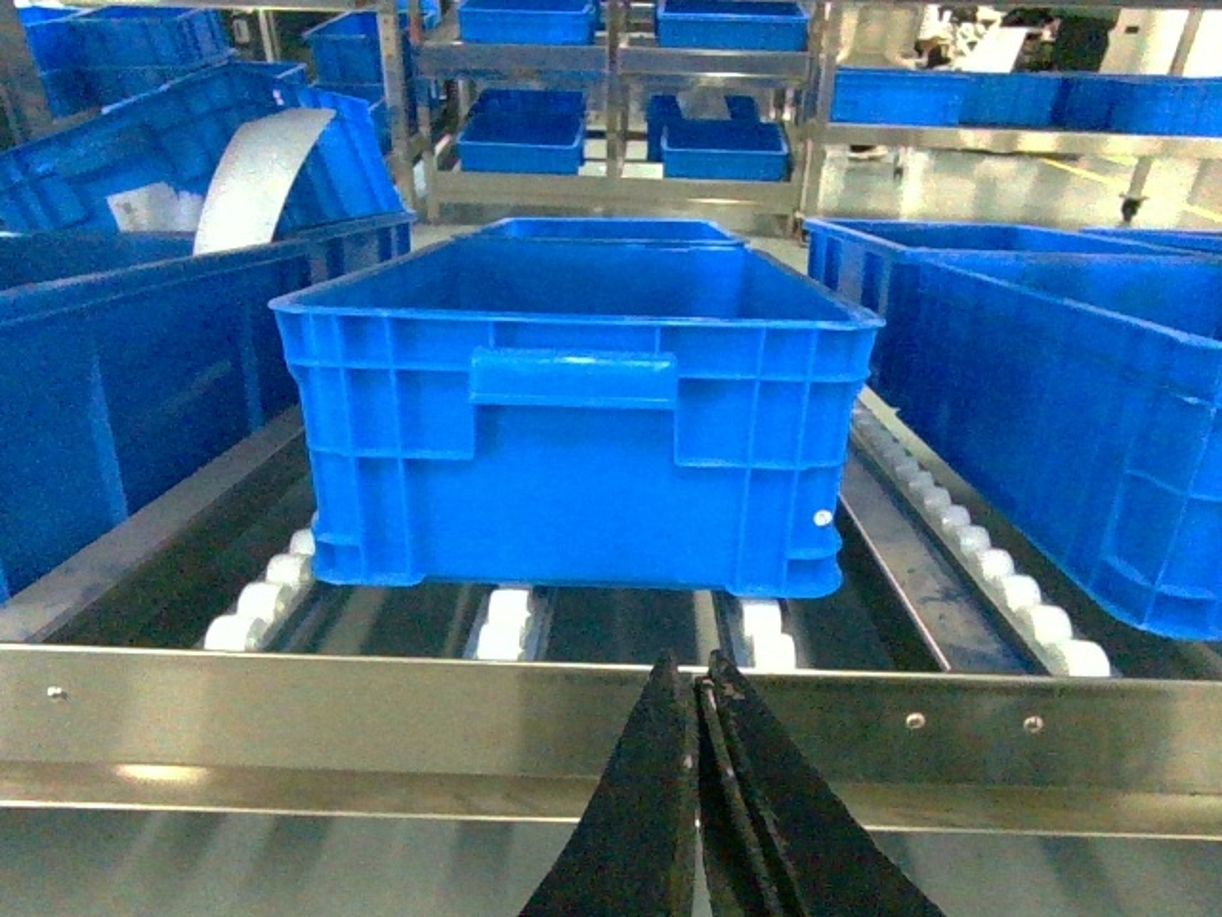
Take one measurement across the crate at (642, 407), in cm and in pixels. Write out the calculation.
True size ~ 29.0 cm
Opposite edges: (301, 396), (851, 414)
Apparent size = sqrt((851 - 301)**2 + (414 - 396)**2) = 550 px
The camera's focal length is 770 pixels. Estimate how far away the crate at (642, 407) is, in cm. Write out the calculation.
Distance from the camera = focal length * true size / apparent size = 770 * 29.0 / 550 = 40.6 cm
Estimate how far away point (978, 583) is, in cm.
50.9
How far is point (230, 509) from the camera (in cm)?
53.2
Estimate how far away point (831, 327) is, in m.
0.380
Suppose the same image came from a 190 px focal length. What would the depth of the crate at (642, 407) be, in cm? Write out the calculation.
Distance from the camera = focal length * true size / apparent size = 190 * 29.0 / 550 = 10.0 cm
